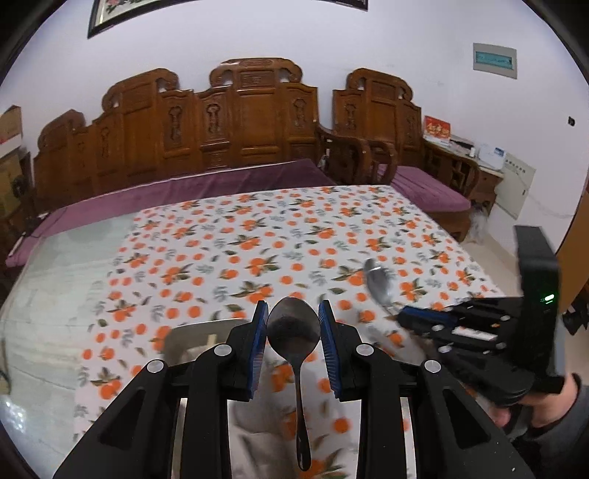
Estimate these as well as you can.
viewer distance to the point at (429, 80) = 1095 mm
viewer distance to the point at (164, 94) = 873 mm
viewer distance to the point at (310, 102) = 1097 mm
